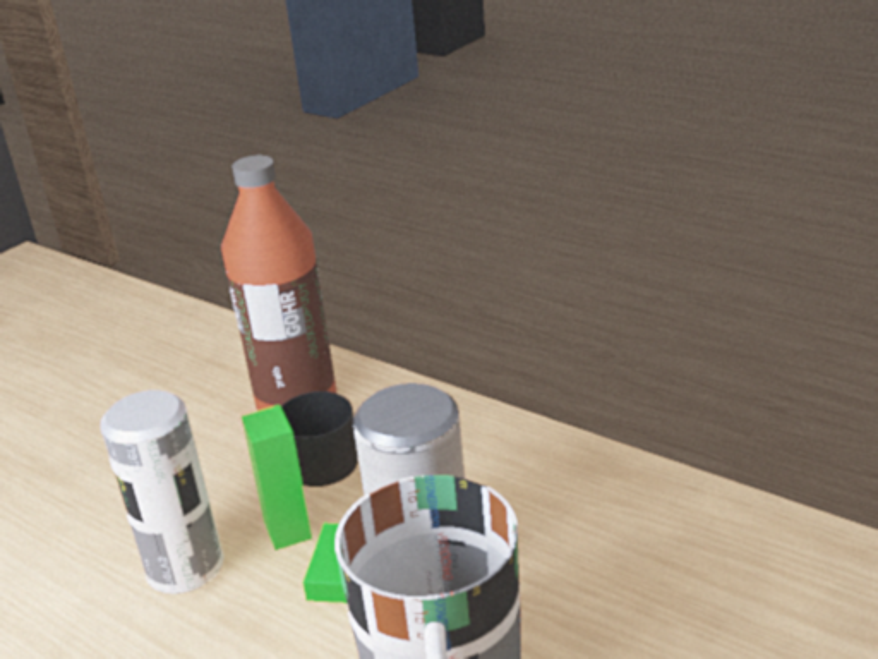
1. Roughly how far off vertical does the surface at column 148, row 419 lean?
89 deg.
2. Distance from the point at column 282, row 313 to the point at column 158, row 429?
20 cm.
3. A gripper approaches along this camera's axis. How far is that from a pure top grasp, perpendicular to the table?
59 deg.
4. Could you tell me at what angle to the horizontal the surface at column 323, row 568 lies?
0 deg.
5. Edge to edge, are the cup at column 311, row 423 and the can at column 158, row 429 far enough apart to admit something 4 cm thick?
Yep.
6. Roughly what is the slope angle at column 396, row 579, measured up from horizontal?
88 deg.
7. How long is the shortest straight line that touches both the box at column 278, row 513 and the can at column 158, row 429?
3 cm.
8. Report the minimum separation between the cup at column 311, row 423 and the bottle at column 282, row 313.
3 cm.
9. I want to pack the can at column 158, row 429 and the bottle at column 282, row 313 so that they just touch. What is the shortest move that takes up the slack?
15 cm.
